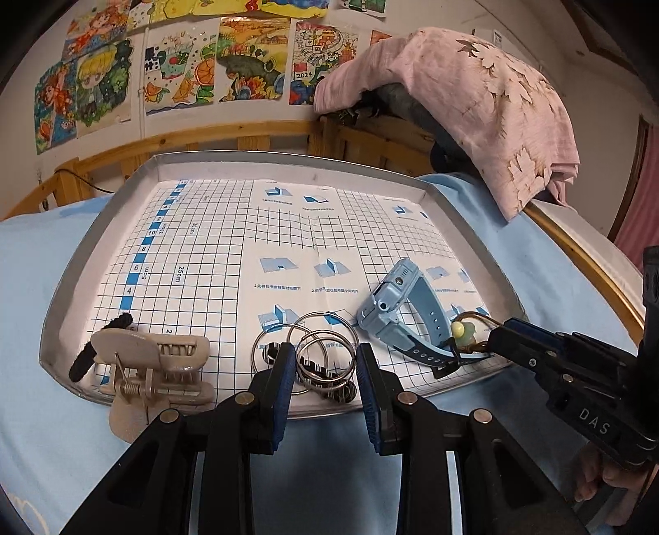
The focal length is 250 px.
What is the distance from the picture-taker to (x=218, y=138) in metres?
0.72

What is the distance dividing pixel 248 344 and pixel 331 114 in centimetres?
87.4

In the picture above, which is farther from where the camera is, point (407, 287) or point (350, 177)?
point (350, 177)

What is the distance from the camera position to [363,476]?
0.354ft

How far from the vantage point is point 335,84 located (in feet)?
2.03

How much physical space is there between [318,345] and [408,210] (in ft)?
0.71

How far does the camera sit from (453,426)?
6.8 cm

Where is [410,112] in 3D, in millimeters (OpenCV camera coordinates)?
(183, -378, 431)

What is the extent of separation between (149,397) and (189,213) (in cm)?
17.5

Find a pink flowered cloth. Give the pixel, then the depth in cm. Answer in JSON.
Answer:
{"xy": [474, 103], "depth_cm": 27.4}

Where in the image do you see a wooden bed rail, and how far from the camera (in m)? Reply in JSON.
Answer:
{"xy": [206, 132], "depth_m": 0.691}

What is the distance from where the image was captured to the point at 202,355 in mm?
104

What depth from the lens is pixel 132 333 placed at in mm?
72

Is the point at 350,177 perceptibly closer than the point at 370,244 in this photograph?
No

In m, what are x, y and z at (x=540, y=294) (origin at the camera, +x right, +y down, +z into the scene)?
(0.228, 0.008, 0.198)

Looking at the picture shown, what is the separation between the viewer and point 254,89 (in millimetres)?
684

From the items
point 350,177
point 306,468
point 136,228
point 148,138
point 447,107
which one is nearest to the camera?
point 306,468

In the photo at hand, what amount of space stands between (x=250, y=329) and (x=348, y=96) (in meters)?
0.73

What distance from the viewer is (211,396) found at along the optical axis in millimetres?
97

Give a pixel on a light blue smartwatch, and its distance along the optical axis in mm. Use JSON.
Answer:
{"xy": [396, 301], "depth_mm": 141}

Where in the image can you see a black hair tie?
[120,321]

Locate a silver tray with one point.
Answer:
(82, 255)
